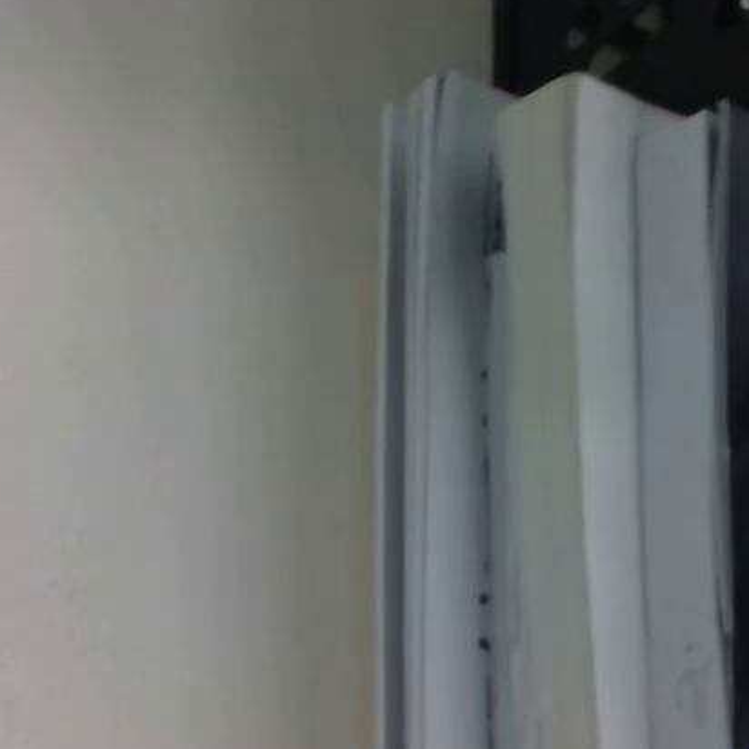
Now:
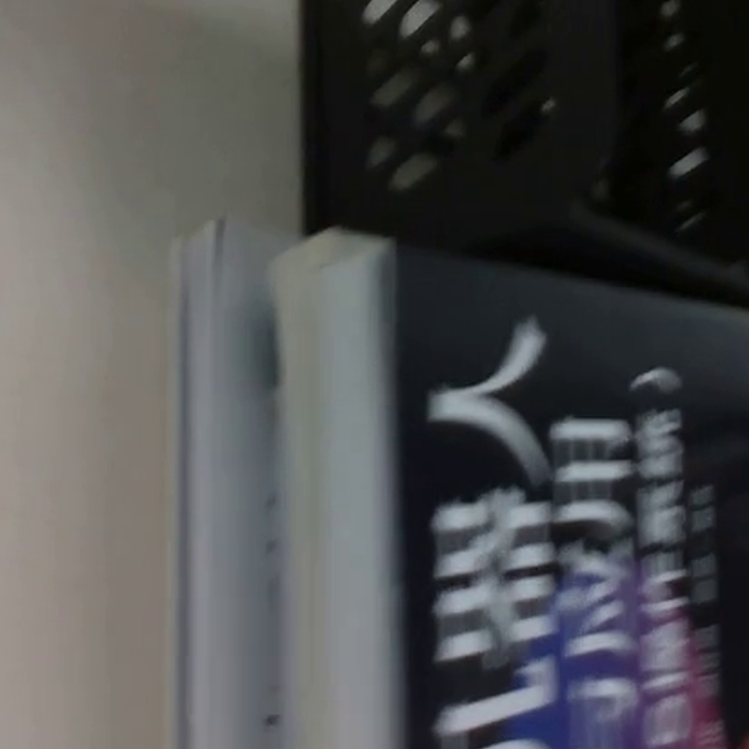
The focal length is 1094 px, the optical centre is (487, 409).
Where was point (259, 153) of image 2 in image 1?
[445, 40]
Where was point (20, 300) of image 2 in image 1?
[216, 174]
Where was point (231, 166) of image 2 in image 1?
[418, 52]
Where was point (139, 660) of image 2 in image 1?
[319, 545]
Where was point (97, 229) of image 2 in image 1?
[289, 107]
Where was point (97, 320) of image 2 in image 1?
[287, 200]
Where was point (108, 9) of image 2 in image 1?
out of view
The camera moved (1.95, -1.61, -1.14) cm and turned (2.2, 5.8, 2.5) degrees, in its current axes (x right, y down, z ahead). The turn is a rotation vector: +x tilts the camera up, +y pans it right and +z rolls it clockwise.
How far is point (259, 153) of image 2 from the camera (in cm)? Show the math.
Same point in image 1: (445, 40)
Lens distortion: small
Without the rotation = (445, 40) rotated by (-2.2, -5.8, -2.5) degrees = (319, 87)
Disparity in y = 87 - 153 = -66 px
Pixels from centre = 87 - 409 = -322 px
Depth = (focal length * move down - pixels from centre * move ahead) / disparity = (1094 * (-1.61) - (-322) * (-1.14)) / (-66) = (-1761.34 - 367.08) / (-66) = -2128.42 / (-66) = 32.2 cm
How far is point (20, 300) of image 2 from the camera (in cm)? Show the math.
Same point in image 1: (216, 174)
Lens distortion: small
Without the rotation = (216, 174) rotated by (-2.2, -5.8, -2.5) degrees = (88, 226)
Disparity in y = 226 - 300 = -74 px
Pixels from centre = 226 - 409 = -183 px
Depth = (focal length * move down - pixels from centre * move ahead) / disparity = (1094 * (-1.61) - (-183) * (-1.14)) / (-74) = (-1761.34 - 208.62) / (-74) = -1969.96 / (-74) = 26.6 cm
